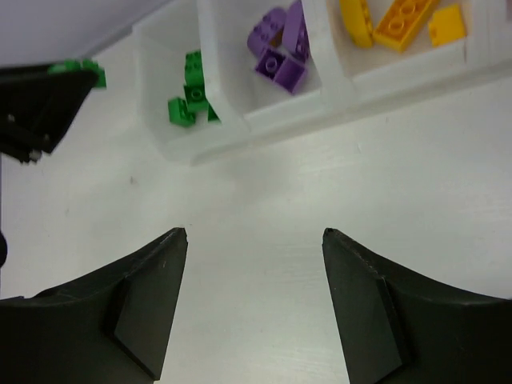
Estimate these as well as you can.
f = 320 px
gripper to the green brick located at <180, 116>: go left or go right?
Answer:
The side of the gripper that the green brick located at <180, 116> is on is the left.
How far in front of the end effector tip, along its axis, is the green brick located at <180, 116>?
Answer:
The approach depth from the fingertips to the green brick located at <180, 116> is about 26.8 centimetres.
